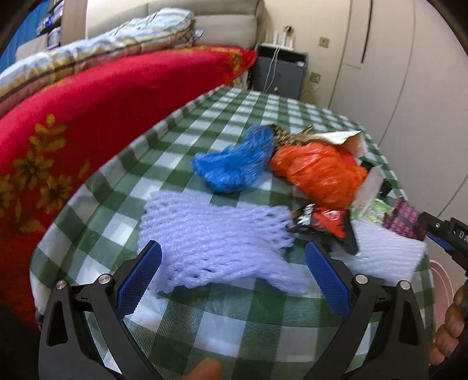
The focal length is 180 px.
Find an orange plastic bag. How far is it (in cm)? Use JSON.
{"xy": [324, 172], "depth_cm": 15.5}
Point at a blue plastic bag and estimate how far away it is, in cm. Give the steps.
Pixel: (233, 169)
Edges: (231, 146), (251, 185)
Apparent span = sqrt((251 - 231)^2 + (185 - 146)^2) = 44 px
Real span: about 5.1 cm
Depth = focal length * real span / apparent span = 180 * 5.1 / 44 = 20.9 cm
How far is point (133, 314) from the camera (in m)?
0.10
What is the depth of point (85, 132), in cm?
14.1
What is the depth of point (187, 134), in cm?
28.0
